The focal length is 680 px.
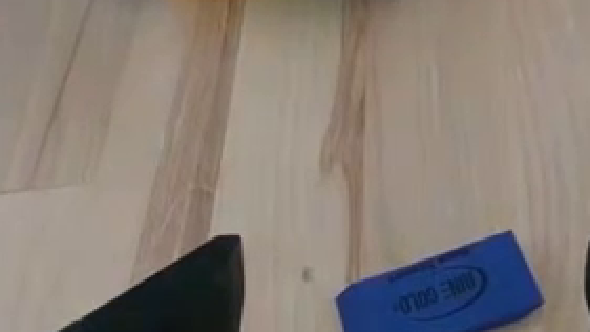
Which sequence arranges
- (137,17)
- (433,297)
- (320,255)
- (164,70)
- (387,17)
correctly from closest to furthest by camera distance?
(433,297)
(320,255)
(387,17)
(164,70)
(137,17)

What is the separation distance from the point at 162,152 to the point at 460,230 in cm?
10.4

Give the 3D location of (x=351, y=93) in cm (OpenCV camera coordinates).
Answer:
(1.8, -2.3, 21.5)

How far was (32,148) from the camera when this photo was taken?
0.829 feet

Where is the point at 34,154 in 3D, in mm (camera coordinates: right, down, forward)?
(-93, -4, 251)

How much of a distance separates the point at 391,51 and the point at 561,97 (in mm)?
56

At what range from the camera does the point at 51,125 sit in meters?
0.26

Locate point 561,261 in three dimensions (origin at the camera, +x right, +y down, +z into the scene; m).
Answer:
(0.067, 0.024, 0.167)

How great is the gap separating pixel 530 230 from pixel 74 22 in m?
0.20

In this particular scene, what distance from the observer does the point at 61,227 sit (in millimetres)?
229

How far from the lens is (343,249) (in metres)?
0.19

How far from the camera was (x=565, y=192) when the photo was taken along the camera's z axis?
0.575ft

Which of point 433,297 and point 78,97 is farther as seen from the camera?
point 78,97

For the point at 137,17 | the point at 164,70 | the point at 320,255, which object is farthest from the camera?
the point at 137,17

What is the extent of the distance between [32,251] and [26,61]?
0.291ft

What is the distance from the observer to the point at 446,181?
0.619 ft

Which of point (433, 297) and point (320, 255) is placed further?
point (320, 255)

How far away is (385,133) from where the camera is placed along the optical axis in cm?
20.4

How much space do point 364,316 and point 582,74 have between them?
3.67 inches

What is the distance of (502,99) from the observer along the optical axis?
195mm

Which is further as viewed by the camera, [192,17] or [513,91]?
[192,17]

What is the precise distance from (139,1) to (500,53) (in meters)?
0.15

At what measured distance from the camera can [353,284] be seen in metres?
0.18
